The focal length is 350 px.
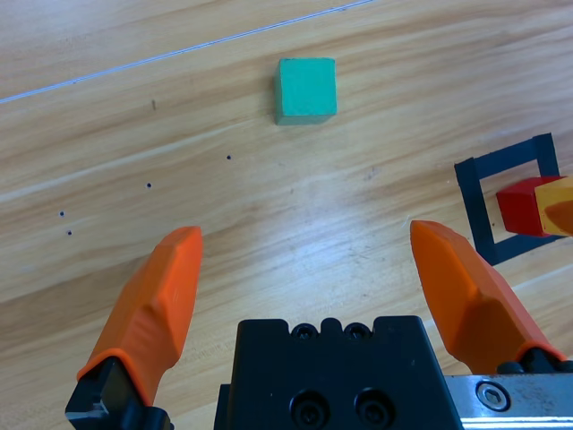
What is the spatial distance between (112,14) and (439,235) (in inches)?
11.18

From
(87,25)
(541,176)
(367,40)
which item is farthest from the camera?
(541,176)

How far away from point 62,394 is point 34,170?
0.180 meters

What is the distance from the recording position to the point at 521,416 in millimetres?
63

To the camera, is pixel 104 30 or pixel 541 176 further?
pixel 541 176

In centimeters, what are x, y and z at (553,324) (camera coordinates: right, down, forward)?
(26.5, 10.6, 34.5)

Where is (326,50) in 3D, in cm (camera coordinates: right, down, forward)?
(3.4, -13.8, 29.0)

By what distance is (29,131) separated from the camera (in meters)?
0.263

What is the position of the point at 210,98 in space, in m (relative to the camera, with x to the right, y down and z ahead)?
(-0.060, -0.095, 0.280)

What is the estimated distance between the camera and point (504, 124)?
31.8 cm

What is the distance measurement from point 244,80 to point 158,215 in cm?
12.9

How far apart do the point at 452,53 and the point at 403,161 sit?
0.343ft

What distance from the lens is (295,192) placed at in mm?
296

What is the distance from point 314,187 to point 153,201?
0.132m

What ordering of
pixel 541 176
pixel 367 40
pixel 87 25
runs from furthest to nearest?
pixel 541 176 > pixel 367 40 > pixel 87 25

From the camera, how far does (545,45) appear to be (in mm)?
317

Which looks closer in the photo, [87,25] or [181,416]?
[87,25]

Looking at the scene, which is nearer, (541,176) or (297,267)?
(297,267)

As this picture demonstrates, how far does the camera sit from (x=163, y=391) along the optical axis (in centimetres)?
29.4

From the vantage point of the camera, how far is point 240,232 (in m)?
0.292

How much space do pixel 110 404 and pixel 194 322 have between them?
0.229 metres

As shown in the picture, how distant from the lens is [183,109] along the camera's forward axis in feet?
0.911

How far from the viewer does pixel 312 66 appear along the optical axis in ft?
0.817
